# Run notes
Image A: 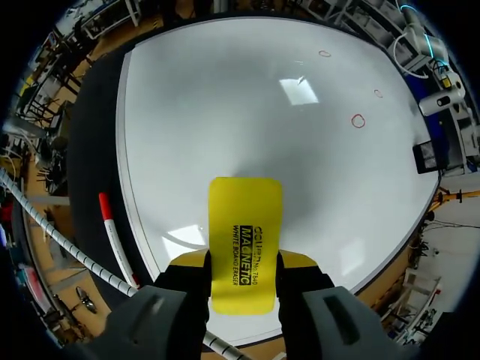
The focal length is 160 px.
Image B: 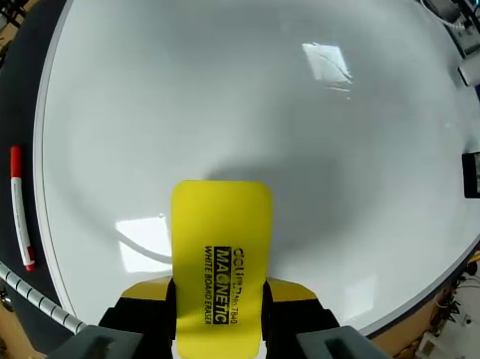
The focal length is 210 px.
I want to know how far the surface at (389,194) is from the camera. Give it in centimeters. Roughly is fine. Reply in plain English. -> From the viewpoint of this photo, the surface at (389,194) is 17 cm away.
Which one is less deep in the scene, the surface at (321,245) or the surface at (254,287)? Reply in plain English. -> Looking at the surface at (321,245) and the surface at (254,287), what sits nearer the lens is the surface at (254,287).
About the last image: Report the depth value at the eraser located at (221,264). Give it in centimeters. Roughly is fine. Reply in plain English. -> The range from the camera to the eraser located at (221,264) is 9 cm.
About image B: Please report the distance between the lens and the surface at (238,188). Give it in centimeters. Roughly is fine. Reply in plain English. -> From the lens, the surface at (238,188) is about 10 cm away.
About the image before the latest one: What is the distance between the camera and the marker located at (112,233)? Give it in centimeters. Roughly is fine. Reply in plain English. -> From the look of it, the marker located at (112,233) is 15 cm from the camera.
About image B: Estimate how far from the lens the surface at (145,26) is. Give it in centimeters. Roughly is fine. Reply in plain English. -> The distance between the camera and the surface at (145,26) comes out to 16 cm.
